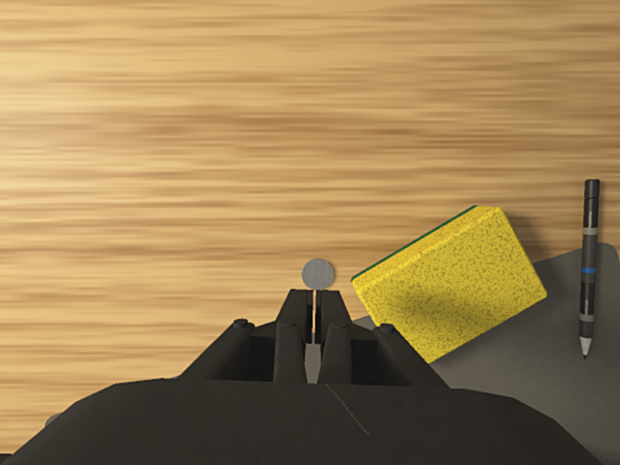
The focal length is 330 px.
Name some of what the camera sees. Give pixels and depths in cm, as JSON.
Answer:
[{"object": "sponge", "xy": [451, 282], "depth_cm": 20.7}, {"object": "coin", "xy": [317, 273], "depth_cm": 23.7}, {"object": "pen", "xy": [588, 263], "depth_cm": 23.3}]

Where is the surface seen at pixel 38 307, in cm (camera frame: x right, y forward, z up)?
(-20.0, 24.0, -5.5)

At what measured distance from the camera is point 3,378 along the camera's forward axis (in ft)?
0.81

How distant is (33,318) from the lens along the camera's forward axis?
24.1 centimetres

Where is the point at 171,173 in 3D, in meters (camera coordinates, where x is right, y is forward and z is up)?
(-0.097, 0.229, 0.041)

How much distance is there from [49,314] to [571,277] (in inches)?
15.21

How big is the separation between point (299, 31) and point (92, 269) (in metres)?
0.22

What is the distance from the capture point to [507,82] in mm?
224

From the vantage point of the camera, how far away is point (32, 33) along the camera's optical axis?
0.710 ft

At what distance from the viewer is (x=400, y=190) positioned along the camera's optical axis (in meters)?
0.23

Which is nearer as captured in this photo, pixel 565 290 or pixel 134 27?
pixel 134 27

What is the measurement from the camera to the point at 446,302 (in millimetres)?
208

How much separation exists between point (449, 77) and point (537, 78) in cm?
6.0

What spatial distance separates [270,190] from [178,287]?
0.10 m

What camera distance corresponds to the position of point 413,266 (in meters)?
0.20

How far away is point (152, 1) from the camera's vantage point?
215 millimetres
